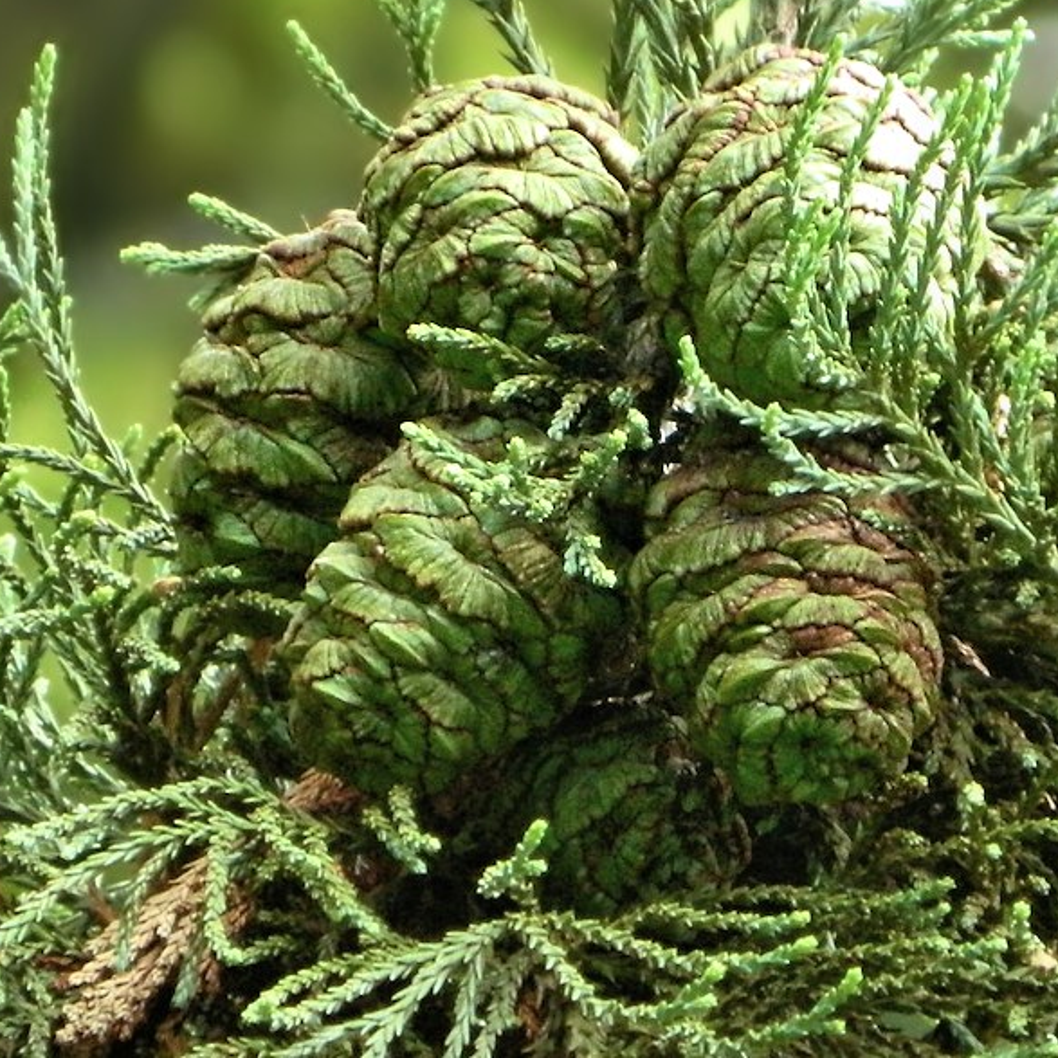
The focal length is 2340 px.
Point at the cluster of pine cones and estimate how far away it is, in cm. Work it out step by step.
Position in the image: (565, 521)
Opposite edges: (377, 795), (824, 60)
Span in the image = √((824 − 377)² + (795 − 60)²) = 860 px
True span ≈ 11.6 cm
Distance = focal length × true span ÷ span in the image = 2340 × 11.6 ÷ 860 = 31.6 cm
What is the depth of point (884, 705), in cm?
29.6
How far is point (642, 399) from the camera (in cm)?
32.8
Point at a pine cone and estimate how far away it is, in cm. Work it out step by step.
Position in the image: (283, 406)
Opposite edges: (247, 579), (341, 211)
Span in the image = √((341 − 247)² + (579 − 211)²) = 380 px
True span ≈ 5.5 cm
Distance = focal length × true span ÷ span in the image = 2340 × 5.5 ÷ 380 = 33.9 cm
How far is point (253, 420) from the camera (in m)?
0.340
